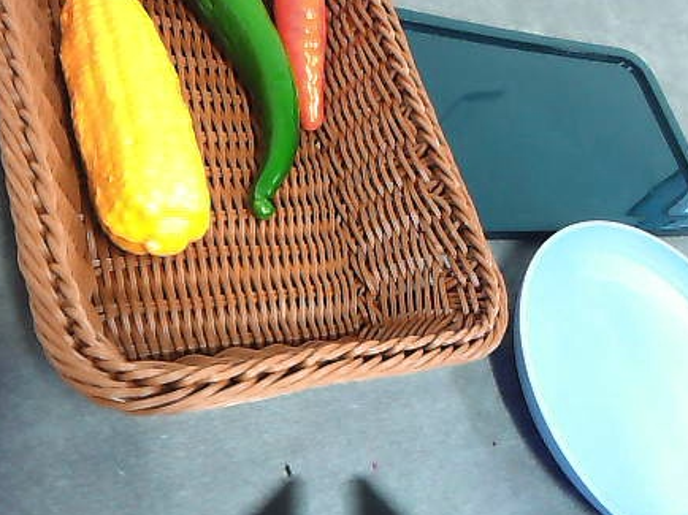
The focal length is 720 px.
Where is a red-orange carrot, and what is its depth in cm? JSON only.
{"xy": [301, 22], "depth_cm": 36.3}
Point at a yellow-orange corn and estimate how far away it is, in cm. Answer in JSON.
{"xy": [133, 118], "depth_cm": 27.6}
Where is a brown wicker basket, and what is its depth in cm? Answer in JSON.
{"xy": [286, 371], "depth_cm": 26.3}
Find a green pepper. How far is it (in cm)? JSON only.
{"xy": [238, 37], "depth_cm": 35.4}
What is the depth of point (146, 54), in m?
0.30
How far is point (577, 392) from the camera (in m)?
0.41
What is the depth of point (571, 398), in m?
0.40
